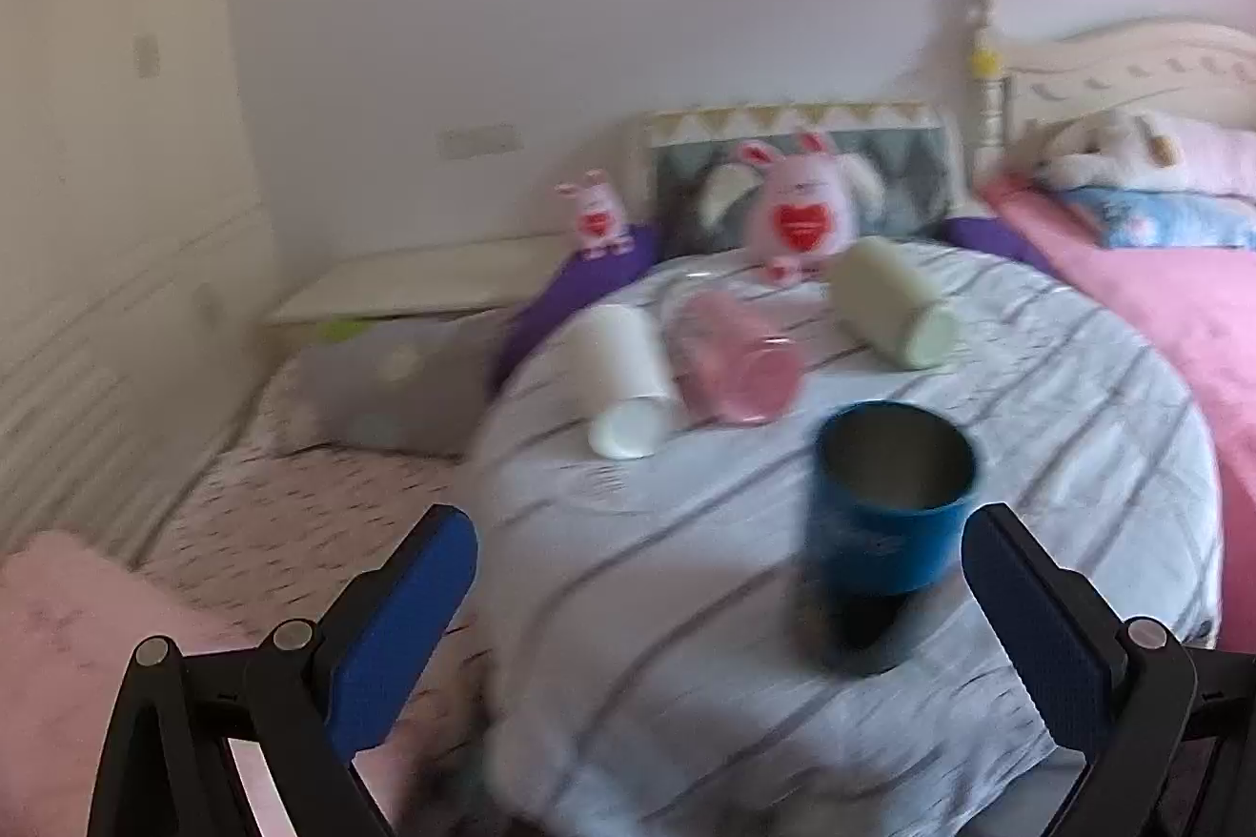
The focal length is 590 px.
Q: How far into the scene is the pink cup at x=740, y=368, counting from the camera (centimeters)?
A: 37.5cm
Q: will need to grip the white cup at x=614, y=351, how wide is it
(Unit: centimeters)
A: 6.4cm
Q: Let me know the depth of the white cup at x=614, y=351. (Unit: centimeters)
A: 38.4cm
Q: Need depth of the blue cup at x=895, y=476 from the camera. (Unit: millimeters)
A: 227mm
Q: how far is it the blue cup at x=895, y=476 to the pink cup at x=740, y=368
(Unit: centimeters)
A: 16.3cm
